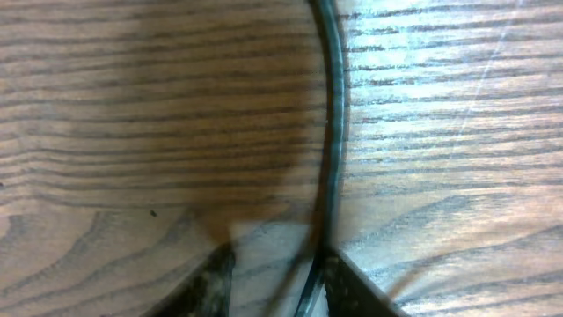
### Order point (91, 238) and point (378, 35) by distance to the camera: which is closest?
Point (378, 35).

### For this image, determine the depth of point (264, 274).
9.8 cm.

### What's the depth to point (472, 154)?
8.2 cm.

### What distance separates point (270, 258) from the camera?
9.6 cm.

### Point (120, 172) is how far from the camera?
8.8 cm.

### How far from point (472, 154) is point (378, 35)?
4.4 cm.

